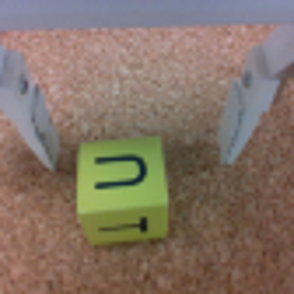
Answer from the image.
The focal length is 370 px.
<question>Width of the yellow block please. Give it in cm. Format: JSON</question>
<answer>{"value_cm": 3.4}</answer>
<question>Now find how far the yellow block near (124, 190) is from the cork near (159, 54). Give it in cm. Format: JSON</question>
<answer>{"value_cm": 12.6}</answer>
<question>What is the distance between the camera and the yellow block (cm)? Format: JSON</question>
<answer>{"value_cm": 14.5}</answer>
<question>For this image, determine the depth of the cork. Give it in cm. Format: JSON</question>
<answer>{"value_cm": 24.2}</answer>
